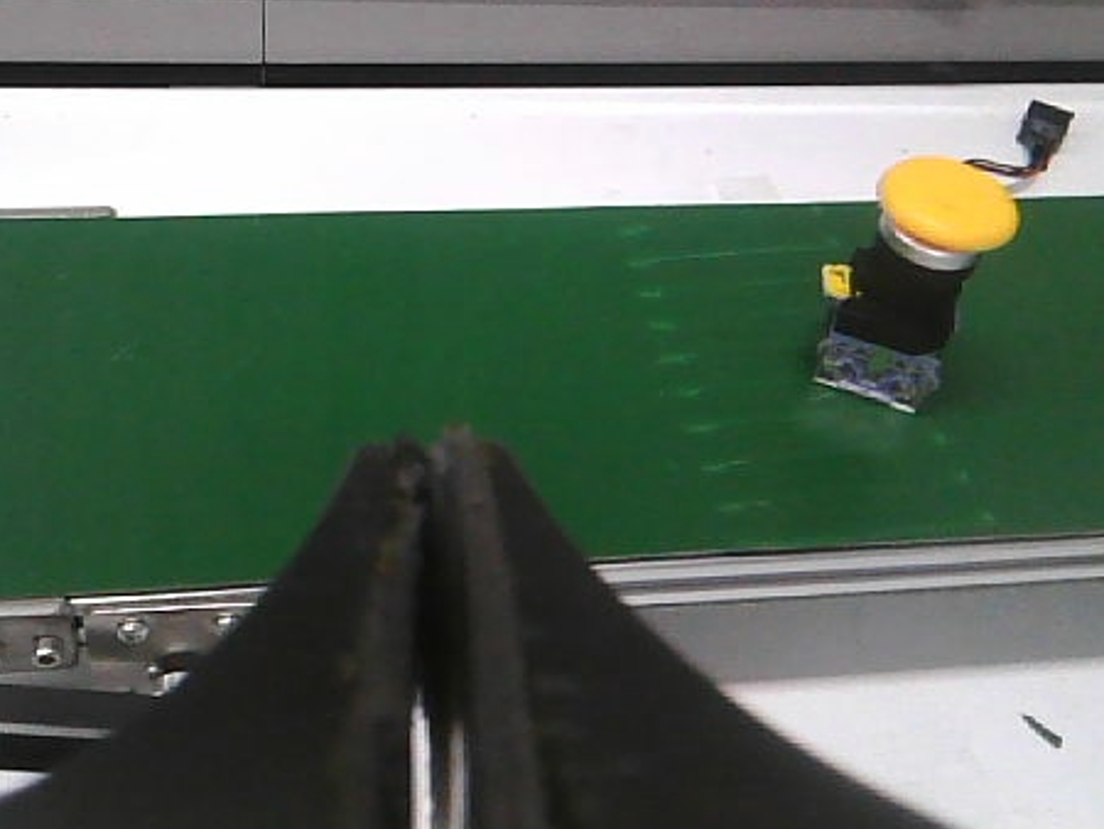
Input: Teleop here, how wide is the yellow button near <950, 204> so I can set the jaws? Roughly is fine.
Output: 37 mm
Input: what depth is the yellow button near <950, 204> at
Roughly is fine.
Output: 350 mm
